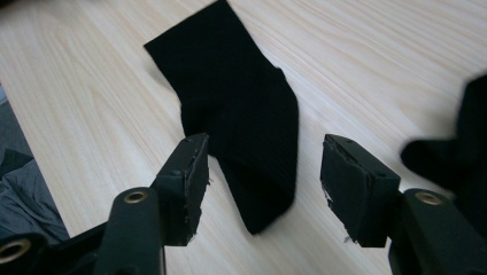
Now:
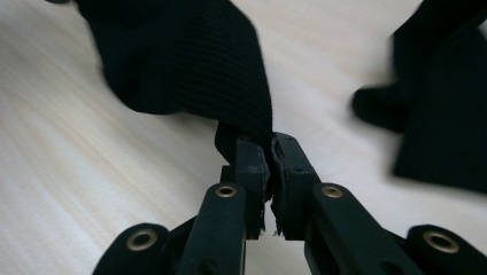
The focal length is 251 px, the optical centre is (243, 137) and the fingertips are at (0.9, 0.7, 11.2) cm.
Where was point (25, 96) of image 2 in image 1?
[105, 96]
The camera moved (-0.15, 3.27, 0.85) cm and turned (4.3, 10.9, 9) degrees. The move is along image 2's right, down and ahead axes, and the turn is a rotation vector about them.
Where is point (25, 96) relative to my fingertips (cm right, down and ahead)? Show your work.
Match in image 1: (105, 96)
Lens distortion: small
Corrected for the turn = (105, 96) rotated by (-4.3, -10.9, -9) degrees = (32, 140)
Disparity in y = 140 − 96 = 44 px
Pixels from centre = 140 − 137 = 3 px
Depth = (focal length × move down − pixels from centre × move ahead) ÷ disparity = (251 × 3.27 − 3 × 0.85) ÷ 44 = (820.77 − 2.55) ÷ 44 = 818.22 ÷ 44 = 18.6 cm
Right of the camera ≈ -16.3 cm
Down from the camera ≈ -3.0 cm
Offset = (right, down, depth) − fingertips = (-16.3, -3.0, 18.6) − (0.9, 0.7, 11.2) = (-17.2, -3.7, 7.4) cm
Between the fingers? no
